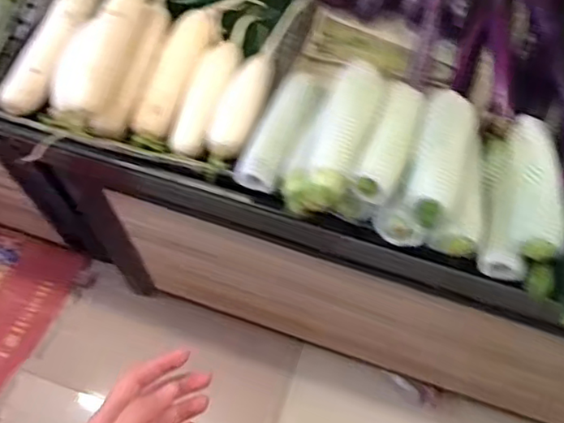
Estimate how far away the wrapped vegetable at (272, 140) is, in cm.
83.3
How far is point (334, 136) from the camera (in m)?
0.75
